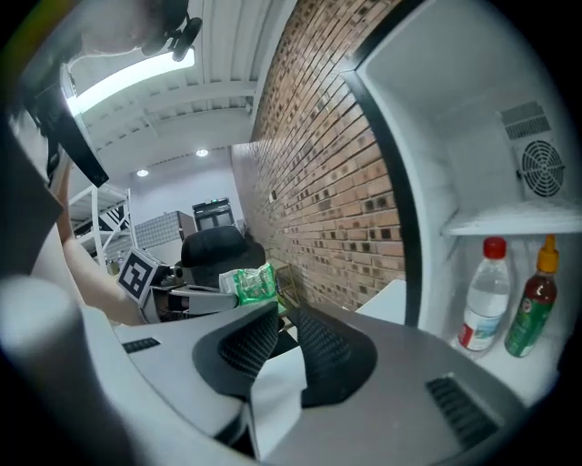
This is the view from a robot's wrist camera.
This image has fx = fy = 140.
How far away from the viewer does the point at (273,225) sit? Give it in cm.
183.7 cm

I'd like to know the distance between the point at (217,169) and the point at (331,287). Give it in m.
5.039 m

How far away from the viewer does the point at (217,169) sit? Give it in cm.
424.2 cm

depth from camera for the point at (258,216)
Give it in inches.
99.8 in

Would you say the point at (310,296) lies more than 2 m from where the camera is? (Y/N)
N

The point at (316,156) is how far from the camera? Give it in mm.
697 mm

